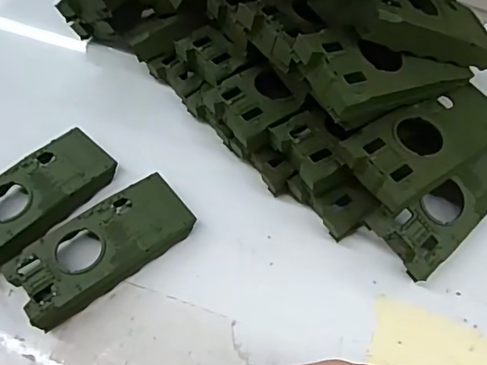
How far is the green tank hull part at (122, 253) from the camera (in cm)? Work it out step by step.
Endpoints: (23, 307), (179, 199)
Actual size ≈ 11.2 cm
Size in the image = √((179 - 23)² + (307 - 199)²) = 190 px
Focal length ≈ 510 px
Distance = focal length · actual size / size in the image = 510 · 11.2 / 190 = 30.1 cm
